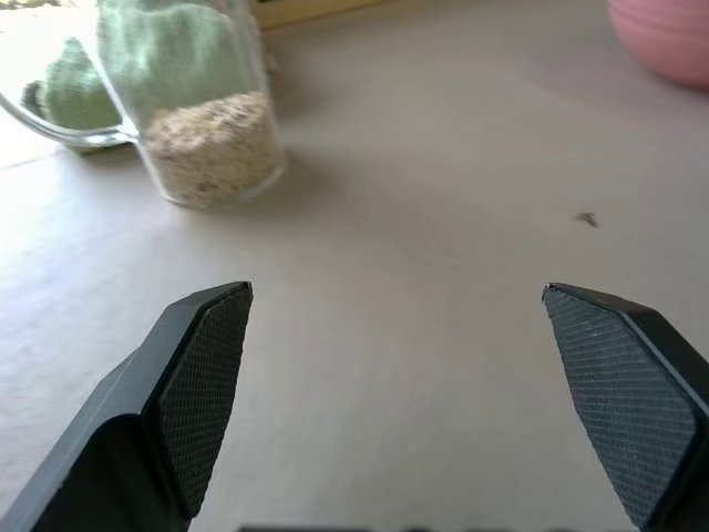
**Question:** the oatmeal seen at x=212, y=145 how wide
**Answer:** Approx. 5.4 centimeters.

